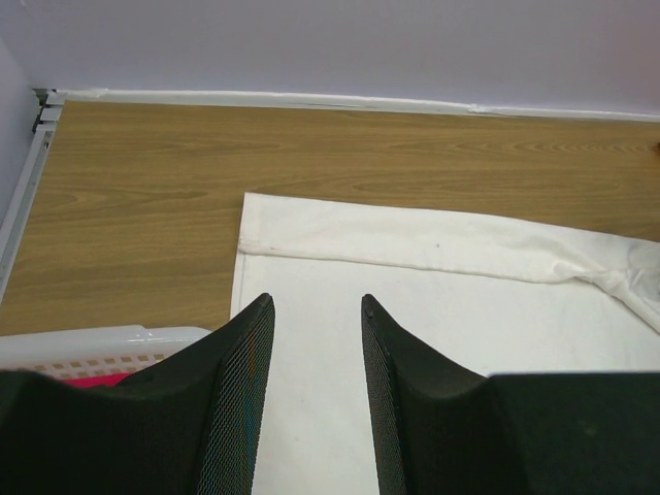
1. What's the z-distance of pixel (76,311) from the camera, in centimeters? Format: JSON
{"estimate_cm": 36.8}
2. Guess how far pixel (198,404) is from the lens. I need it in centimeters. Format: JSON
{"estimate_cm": 6.7}
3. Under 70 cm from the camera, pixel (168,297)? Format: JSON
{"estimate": true}
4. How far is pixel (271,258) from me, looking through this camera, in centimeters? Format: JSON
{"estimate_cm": 42.6}
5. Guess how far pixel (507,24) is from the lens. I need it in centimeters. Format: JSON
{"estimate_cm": 52.2}
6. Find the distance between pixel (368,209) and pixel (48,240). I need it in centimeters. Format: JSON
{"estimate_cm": 33.8}
